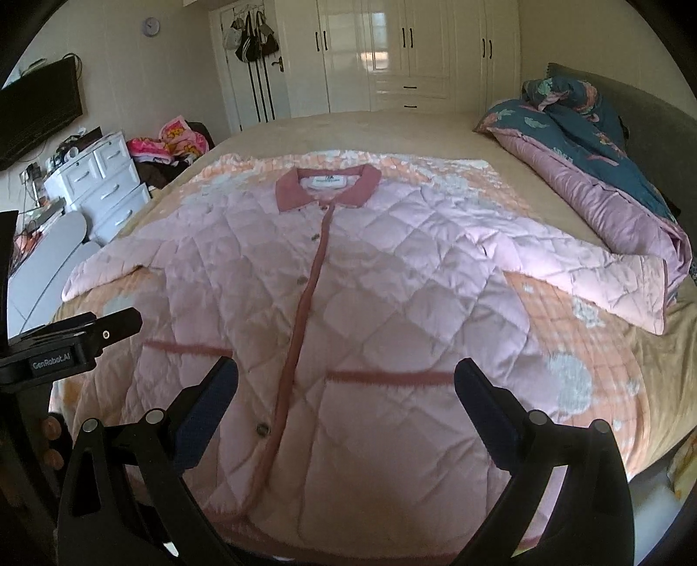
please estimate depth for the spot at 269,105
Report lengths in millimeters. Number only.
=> 2598
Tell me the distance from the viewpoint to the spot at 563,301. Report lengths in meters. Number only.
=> 0.302
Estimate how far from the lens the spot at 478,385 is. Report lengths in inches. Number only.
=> 3.3
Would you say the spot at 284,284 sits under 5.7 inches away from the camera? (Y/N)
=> N
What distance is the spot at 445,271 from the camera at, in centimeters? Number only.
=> 33.2
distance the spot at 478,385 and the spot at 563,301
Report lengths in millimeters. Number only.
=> 351
